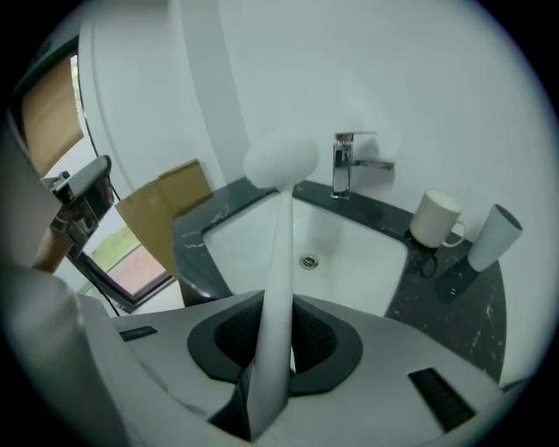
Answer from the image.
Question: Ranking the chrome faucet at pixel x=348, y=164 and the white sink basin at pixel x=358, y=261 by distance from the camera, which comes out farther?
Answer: chrome faucet

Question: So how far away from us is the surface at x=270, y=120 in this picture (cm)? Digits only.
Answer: 48.1

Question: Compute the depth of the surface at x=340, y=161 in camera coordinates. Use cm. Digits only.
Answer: 29.1

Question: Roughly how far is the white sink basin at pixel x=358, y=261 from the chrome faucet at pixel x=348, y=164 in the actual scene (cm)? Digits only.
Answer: 22.5

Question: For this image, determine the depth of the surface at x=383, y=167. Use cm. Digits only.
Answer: 25.8

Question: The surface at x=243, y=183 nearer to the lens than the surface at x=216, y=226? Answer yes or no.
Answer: no

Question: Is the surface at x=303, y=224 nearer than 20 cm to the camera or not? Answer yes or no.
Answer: no

